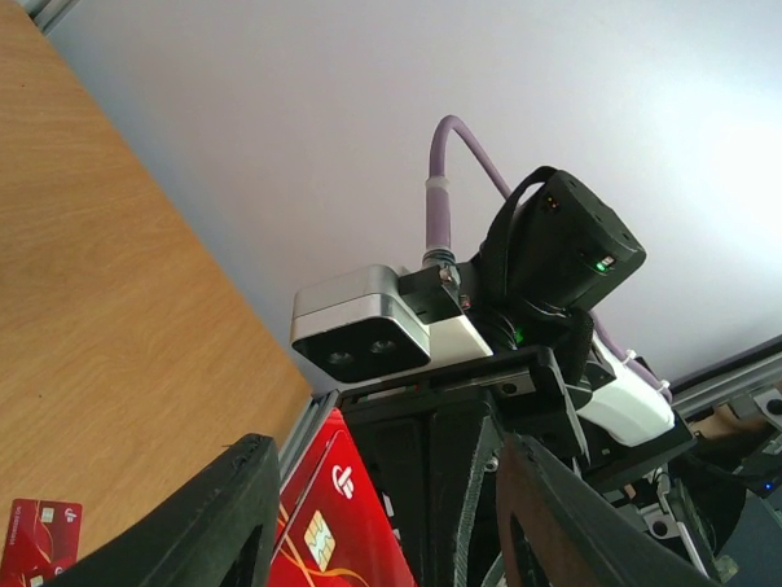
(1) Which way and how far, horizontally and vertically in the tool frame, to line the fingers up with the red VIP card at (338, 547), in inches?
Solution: 0.4 inches to the left, 1.4 inches down
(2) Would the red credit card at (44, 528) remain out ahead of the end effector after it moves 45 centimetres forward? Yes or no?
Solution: No
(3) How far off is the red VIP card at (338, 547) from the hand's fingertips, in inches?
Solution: About 1.5 inches
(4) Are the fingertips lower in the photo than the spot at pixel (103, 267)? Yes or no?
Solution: Yes
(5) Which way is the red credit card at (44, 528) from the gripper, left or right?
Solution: Left
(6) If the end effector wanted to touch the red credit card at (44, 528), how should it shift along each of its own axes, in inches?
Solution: 10.6 inches to the left, 10.7 inches down, 7.6 inches forward
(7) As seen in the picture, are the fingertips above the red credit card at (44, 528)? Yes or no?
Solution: Yes
